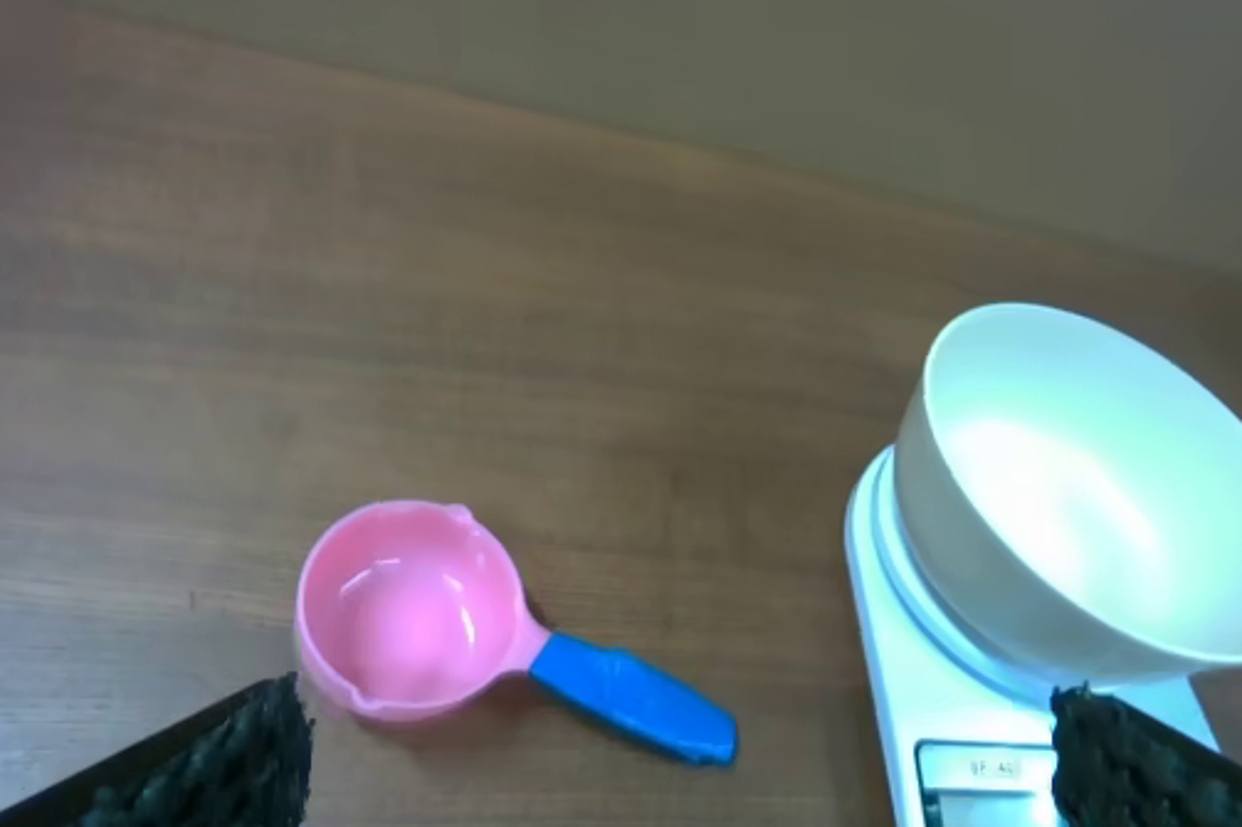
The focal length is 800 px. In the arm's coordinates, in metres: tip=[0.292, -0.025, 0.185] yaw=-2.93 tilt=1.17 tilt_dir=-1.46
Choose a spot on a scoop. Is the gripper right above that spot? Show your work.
Scoop: pixel (408, 613)
Going straight down, the gripper lands: below the picture
Error right in the picture ≈ -0.060 m
Error up in the picture ≈ 0.103 m
Picture right, in the arm's axes = (cos(yaw), sin(yaw)) = (cos(-2.93), sin(-2.93)) = (-0.978, -0.210)
Picture up, in the arm's axes = (-sin(yaw), cos(yaw)) = (0.210, -0.978)
Move = error right · picture right + error up · picture up = -0.060 · (-0.978, -0.210) + 0.103 · (0.210, -0.978) = (0.080, -0.088) m
New position = tip + move = (0.292, -0.025) + (0.080, -0.088) = (0.372, -0.113) m
Distance to move = √(0.080² + (-0.088)²) = 0.119 m
Lined up (within 0.02 m)? 0.119 ≥ 0.02, so no
